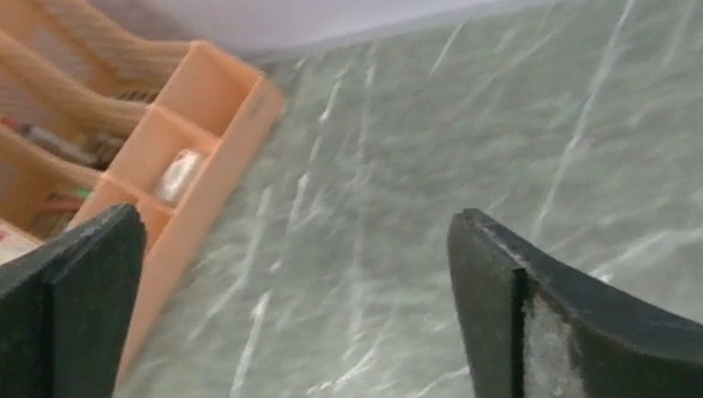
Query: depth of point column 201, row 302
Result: 0.575 meters.
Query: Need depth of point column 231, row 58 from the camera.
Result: 0.644 meters.
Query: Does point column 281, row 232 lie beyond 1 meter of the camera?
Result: No.
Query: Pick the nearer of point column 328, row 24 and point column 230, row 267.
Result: Point column 230, row 267.
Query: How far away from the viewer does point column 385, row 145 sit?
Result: 0.563 meters.
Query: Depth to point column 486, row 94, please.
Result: 0.536 meters.
